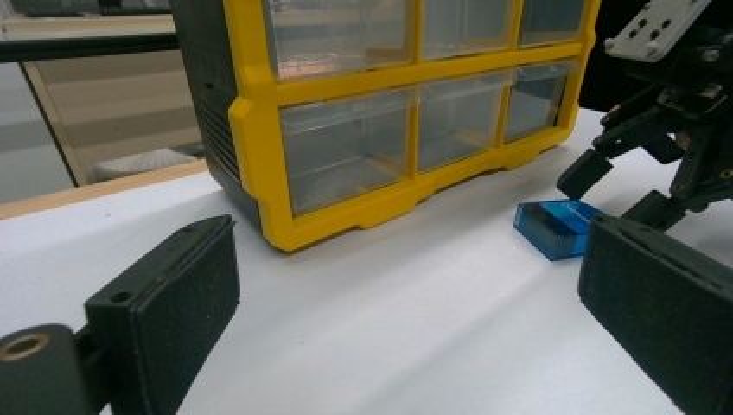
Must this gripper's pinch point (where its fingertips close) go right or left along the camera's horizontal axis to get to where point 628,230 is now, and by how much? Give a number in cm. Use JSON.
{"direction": "right", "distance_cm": 4.3}

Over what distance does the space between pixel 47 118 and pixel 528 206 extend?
1.34 m

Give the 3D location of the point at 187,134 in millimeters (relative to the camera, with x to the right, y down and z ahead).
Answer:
(-641, -262, 1340)

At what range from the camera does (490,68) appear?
32.7cm

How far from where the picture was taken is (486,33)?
1.048ft

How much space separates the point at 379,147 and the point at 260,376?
0.18 meters

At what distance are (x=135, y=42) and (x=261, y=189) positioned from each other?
91.7cm

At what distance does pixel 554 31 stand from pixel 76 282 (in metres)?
0.46

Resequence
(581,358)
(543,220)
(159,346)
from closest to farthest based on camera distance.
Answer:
(159,346) → (581,358) → (543,220)

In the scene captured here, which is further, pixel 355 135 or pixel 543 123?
pixel 543 123

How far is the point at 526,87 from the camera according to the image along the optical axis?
0.39m

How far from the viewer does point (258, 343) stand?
205mm

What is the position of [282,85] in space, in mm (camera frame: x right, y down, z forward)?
(-49, -71, 220)

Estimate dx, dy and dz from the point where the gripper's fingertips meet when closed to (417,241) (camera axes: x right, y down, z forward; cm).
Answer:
(2.9, 2.0, 17.6)

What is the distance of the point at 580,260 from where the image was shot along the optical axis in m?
0.27

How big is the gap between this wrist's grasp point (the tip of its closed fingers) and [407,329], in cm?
12.0

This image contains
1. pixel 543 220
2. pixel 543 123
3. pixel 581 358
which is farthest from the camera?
pixel 543 123

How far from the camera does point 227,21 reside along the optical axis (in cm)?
19.7

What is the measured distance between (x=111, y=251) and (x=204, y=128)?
11.9 cm

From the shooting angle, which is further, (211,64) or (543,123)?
(543,123)

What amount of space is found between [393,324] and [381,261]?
0.192 feet

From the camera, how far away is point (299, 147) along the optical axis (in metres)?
0.25

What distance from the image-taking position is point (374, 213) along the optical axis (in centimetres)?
29.9

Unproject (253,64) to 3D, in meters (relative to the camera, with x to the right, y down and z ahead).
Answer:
(-0.062, -0.078, 0.205)

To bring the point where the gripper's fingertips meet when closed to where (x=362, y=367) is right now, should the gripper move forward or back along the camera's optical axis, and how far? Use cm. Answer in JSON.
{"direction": "forward", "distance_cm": 7.9}

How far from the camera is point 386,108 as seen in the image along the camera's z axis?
0.27 m
